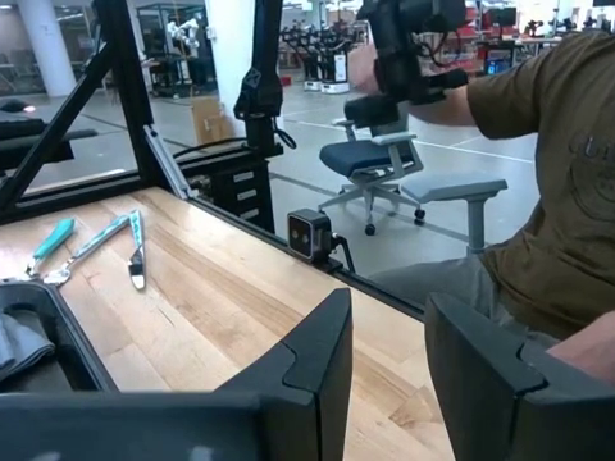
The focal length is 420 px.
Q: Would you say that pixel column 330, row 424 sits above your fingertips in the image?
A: No.
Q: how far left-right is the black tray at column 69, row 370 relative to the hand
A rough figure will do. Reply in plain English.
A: Relative to the jaws, the side-to-side position of the black tray is 227 mm to the left.
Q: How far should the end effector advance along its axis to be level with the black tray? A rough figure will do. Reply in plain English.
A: In the gripper's forward direction, the gap from the tips to the black tray measures 164 mm.
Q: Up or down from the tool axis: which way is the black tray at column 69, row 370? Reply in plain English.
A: In the tool frame, the vertical direction toward the black tray at column 69, row 370 is down.
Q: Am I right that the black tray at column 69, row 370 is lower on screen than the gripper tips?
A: Yes.
